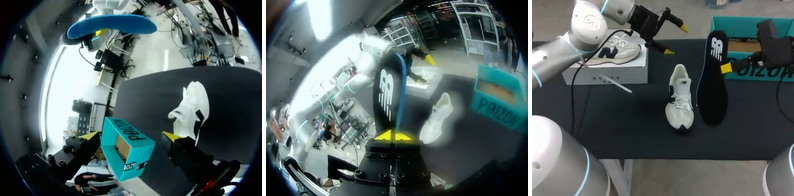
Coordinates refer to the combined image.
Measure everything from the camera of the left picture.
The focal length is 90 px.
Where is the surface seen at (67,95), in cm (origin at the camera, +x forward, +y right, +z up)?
(232.6, -216.7, 17.2)

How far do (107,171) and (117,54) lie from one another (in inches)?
173.60

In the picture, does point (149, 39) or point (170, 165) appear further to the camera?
point (149, 39)

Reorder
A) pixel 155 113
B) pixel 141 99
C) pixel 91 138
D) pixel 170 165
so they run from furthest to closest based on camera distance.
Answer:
1. pixel 141 99
2. pixel 155 113
3. pixel 170 165
4. pixel 91 138

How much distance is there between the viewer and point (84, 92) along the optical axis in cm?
263.3

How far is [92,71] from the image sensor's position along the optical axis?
2.722 m

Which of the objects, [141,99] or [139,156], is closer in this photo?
[139,156]

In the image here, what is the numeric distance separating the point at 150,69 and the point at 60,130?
11.462 feet

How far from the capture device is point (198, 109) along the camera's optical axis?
0.226 m

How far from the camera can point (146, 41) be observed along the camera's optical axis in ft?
6.863

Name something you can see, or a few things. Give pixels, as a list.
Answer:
- teal shoebox [129,149]
- blue underside [112,24]

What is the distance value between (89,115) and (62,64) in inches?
82.09

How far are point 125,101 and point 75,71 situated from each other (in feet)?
8.811

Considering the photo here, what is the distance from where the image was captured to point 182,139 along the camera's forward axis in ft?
0.240

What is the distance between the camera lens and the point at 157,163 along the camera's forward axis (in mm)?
353

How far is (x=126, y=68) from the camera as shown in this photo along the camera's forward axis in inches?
102.77

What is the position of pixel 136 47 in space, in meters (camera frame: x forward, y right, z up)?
(2.455, 0.171, 1.739)

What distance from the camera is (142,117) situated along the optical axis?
0.541 metres
